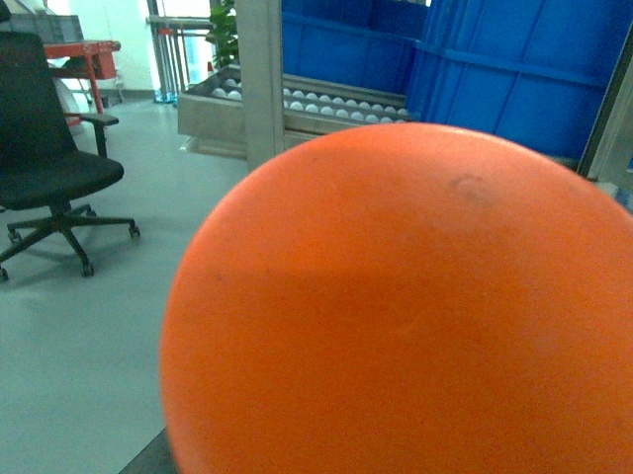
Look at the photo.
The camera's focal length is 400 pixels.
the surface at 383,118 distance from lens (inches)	39.5
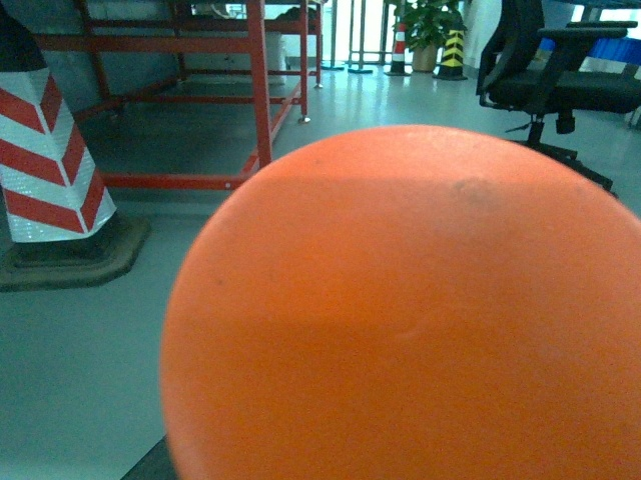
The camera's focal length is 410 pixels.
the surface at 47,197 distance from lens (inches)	40.7
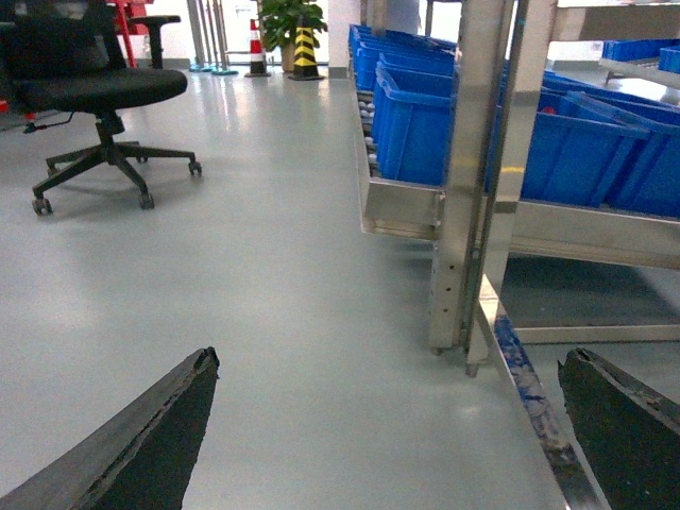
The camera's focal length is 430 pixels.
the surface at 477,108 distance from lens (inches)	25.8
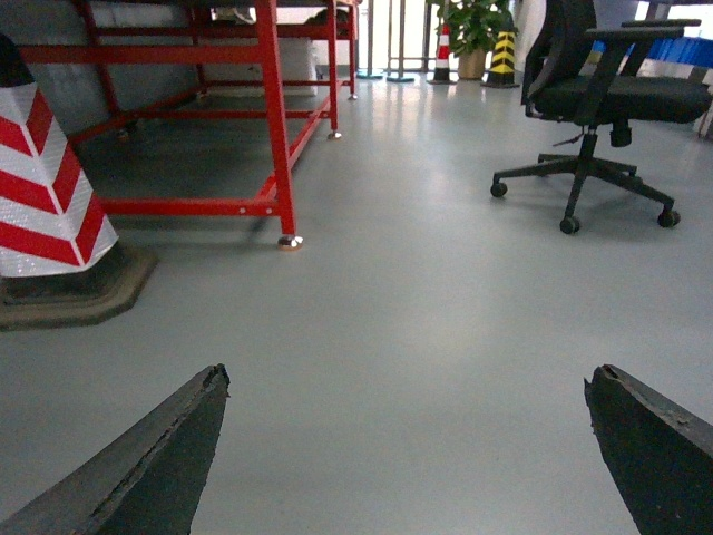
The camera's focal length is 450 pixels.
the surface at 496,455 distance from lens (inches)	29.9
